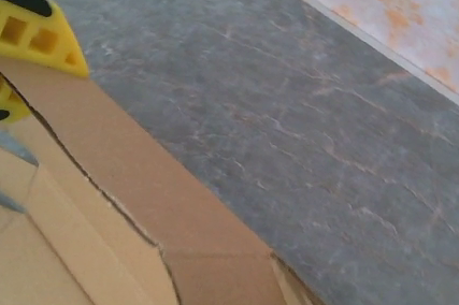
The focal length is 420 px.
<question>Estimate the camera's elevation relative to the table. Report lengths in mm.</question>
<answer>Roughly 330 mm.</answer>
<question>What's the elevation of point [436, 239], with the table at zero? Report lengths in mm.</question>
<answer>Roughly 0 mm.</answer>
